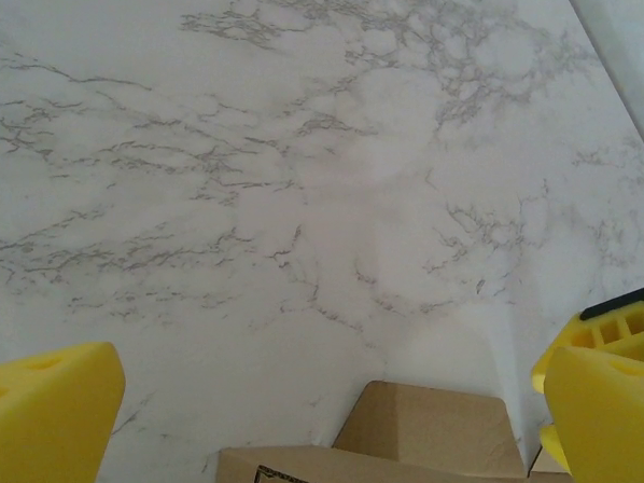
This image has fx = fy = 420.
**What depth would a depth sensor at the camera report for the box at x=433, y=432?**
246 millimeters

**From this vantage point, how far off is the point at x=289, y=203?**
248 millimeters

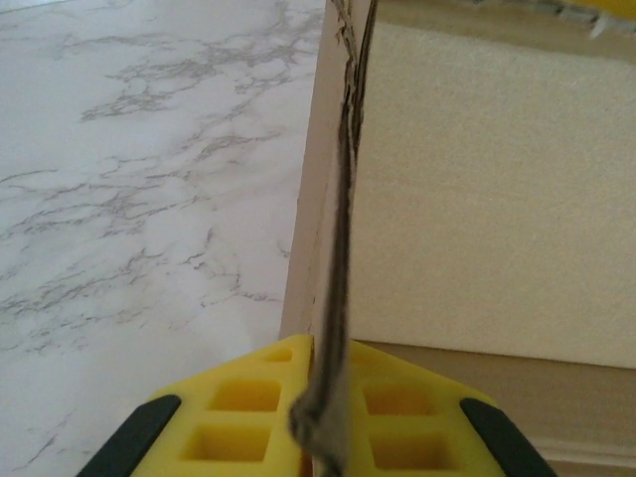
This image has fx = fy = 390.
**What depth would a depth sensor at the camera report for the point at x=222, y=316?**
205 millimeters

**From this vantage point, how far off is the point at x=60, y=158?**
253 millimeters

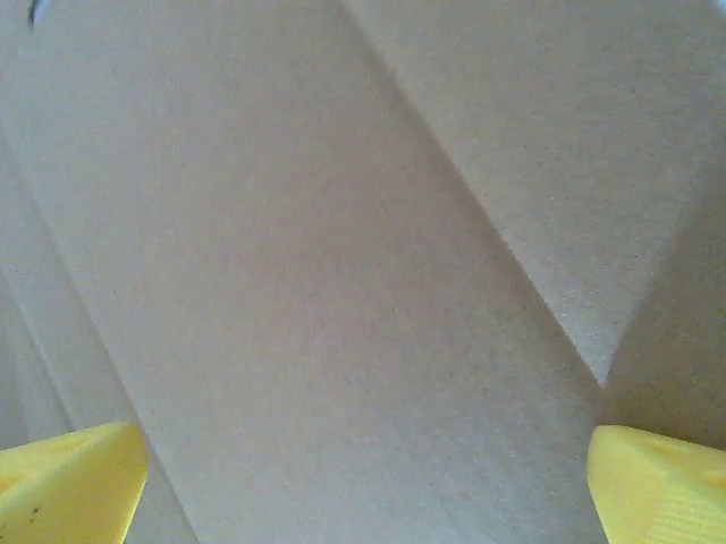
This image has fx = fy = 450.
**What depth would a depth sensor at the camera report for the cardboard panel at x=295, y=283?**
132 millimeters

**From this vantage point, how far off is the point at x=492, y=67?**
97 millimeters

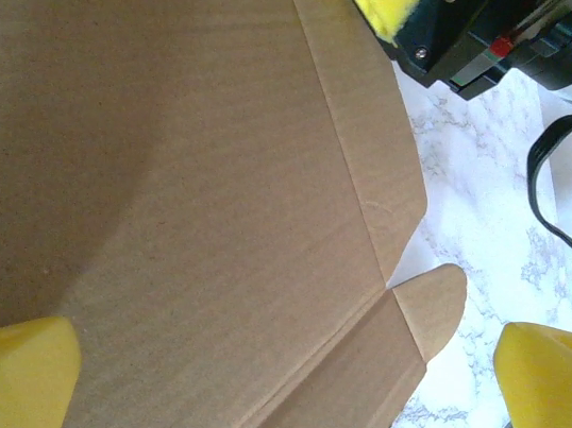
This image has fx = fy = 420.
**What depth would a depth sensor at the camera report for the point at x=276, y=32?**
172 millimeters

**From this vantage point, how far off is the panel at x=187, y=193?**
133 millimeters

